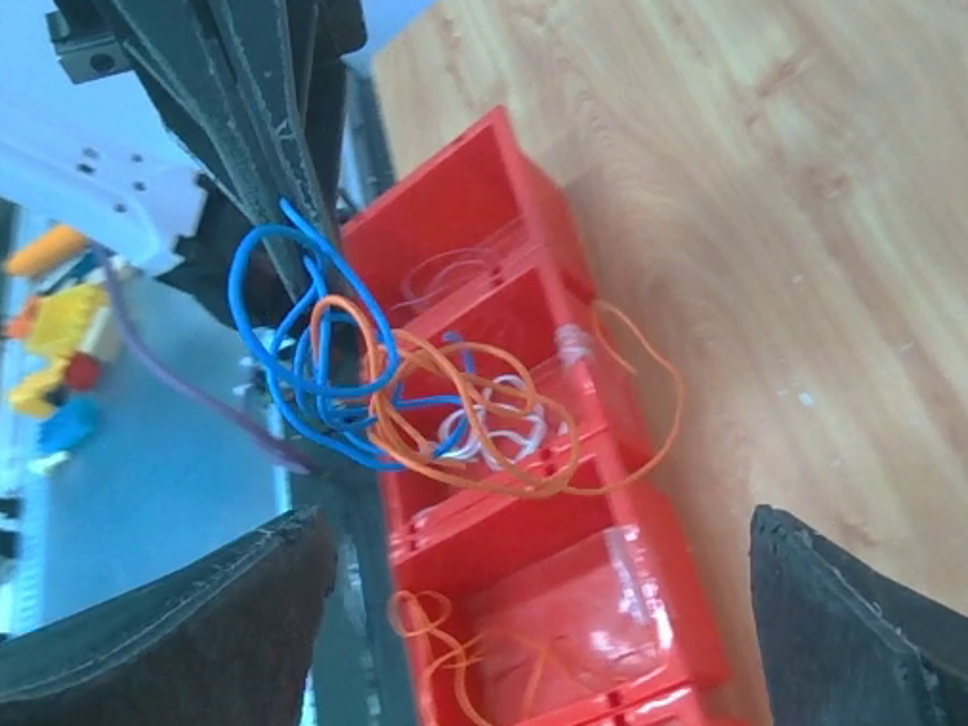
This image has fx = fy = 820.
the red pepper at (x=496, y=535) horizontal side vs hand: not in view
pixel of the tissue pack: not in view
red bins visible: yes
